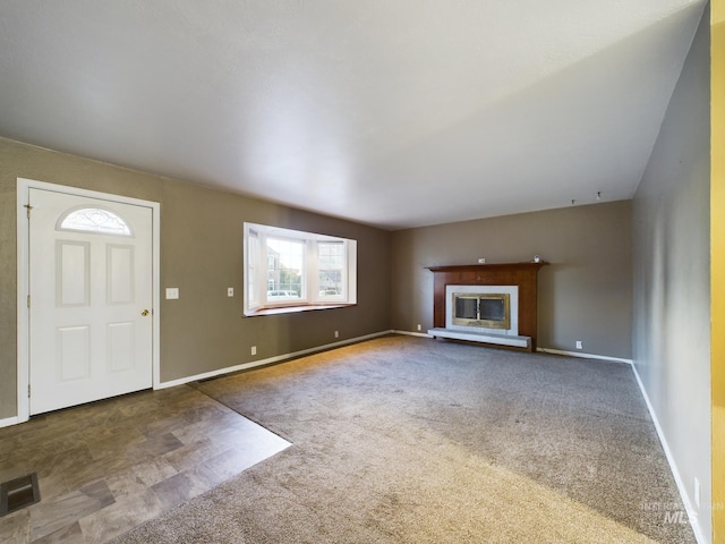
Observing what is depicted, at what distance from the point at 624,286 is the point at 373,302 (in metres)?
4.31

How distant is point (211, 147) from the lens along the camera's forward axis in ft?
9.04

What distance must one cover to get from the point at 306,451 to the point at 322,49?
2.57 m

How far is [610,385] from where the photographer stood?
3.56 meters

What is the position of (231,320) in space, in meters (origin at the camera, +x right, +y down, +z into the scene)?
(-1.82, 0.67, 4.20)

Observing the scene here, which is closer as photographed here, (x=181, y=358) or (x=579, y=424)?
(x=579, y=424)

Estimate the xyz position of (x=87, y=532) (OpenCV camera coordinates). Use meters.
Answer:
(-1.39, 1.32, 1.53)

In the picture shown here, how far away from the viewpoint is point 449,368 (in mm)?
4270

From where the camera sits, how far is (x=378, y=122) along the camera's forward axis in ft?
7.64

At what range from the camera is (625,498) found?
5.67ft

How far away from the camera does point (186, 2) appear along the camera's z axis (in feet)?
4.35

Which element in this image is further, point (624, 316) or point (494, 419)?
point (624, 316)

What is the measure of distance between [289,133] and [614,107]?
2425 mm

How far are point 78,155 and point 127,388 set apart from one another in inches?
96.3

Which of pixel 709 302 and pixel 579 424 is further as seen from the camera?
pixel 579 424

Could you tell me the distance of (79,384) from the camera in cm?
301

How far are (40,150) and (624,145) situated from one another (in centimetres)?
540

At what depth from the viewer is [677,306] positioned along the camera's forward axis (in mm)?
1832

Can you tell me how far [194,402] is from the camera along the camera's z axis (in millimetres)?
3115

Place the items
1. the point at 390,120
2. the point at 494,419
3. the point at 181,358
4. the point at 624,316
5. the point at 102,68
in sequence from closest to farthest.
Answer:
1. the point at 102,68
2. the point at 390,120
3. the point at 494,419
4. the point at 181,358
5. the point at 624,316

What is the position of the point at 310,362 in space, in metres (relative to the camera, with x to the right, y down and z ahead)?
(-0.79, 1.38, 4.62)

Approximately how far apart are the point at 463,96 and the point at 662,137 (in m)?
1.72

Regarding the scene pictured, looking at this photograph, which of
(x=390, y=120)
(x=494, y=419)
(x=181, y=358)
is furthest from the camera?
(x=181, y=358)
